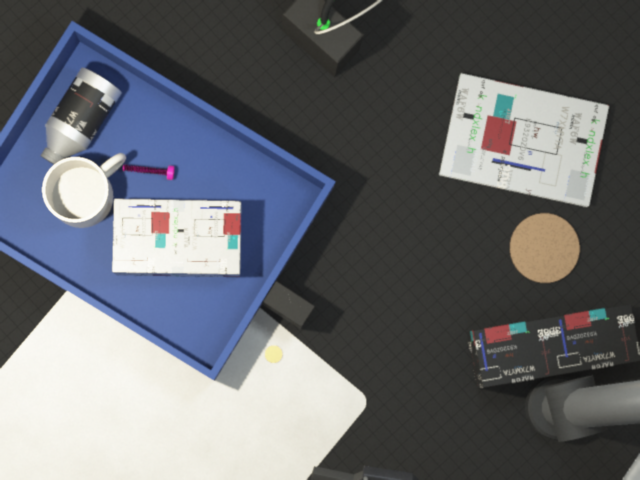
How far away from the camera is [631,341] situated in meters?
2.233

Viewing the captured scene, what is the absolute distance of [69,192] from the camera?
228.8 cm

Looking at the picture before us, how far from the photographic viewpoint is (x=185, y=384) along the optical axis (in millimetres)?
2278

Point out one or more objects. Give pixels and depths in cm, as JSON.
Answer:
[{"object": "coin", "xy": [273, 354], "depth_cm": 228.4}]

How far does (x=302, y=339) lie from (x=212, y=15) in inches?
17.76

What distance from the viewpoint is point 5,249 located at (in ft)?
7.253

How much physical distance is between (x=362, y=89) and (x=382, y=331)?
0.326m

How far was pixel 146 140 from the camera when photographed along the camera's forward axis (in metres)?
2.302

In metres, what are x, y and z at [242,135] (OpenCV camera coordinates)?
(-0.101, -0.136, 2.255)

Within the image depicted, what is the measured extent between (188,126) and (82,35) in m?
0.187

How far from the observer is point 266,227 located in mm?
2297

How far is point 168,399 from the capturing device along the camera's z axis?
2.276m

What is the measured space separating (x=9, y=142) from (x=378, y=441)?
623 millimetres

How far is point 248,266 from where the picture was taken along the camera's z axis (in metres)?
2.292

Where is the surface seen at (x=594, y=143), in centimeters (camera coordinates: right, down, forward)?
(36.7, -12.9, 231.4)
